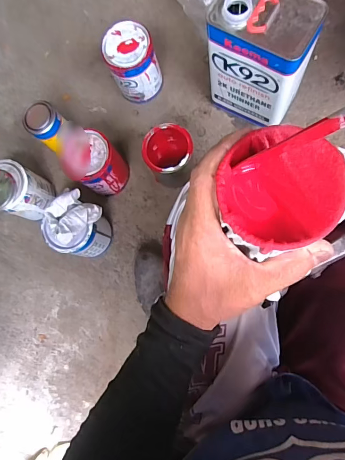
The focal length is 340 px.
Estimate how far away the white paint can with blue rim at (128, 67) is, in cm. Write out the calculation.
Opposite edges: (119, 21), (146, 102)
Real span: about 18.9 cm
Span in pixels = sqrt((146 - 119)^2 + (102 - 21)^2) = 85 px
Depth = focal length * real span / span in pixels = 340 * 18.9 / 85 = 75.6 cm
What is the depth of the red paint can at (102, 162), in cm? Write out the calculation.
Opposite edges: (107, 138), (92, 191)
Real span: about 12.0 cm
Span in pixels = sqrt((107 - 92)^2 + (191 - 138)^2) = 55 px
Depth = focal length * real span / span in pixels = 340 * 12.0 / 55 = 74.2 cm
